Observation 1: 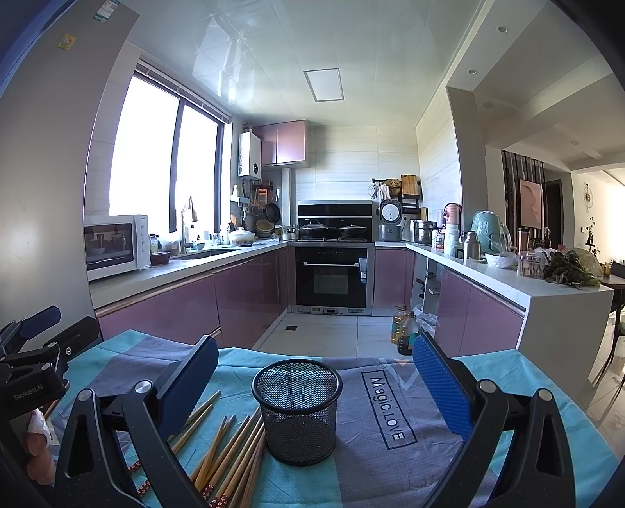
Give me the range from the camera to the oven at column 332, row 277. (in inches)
Approx. 98.0 inches.
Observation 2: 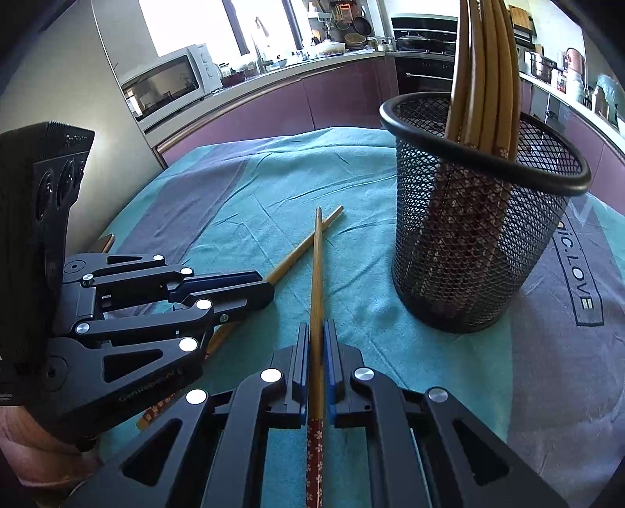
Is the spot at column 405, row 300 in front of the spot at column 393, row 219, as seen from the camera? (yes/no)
Yes.
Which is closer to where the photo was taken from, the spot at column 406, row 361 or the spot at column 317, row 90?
The spot at column 406, row 361.
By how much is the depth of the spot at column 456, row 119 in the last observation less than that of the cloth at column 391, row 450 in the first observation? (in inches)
5.0 inches.
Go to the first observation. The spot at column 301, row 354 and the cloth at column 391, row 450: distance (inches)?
Approx. 63.9 inches.
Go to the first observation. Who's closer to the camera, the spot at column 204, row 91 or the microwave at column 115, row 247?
The microwave at column 115, row 247.
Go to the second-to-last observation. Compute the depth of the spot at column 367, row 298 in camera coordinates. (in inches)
Approx. 96.3 inches.
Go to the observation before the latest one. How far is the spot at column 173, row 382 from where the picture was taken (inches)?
Approx. 2.7 inches.
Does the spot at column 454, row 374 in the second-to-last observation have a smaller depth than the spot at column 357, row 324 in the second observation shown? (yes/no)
Yes.
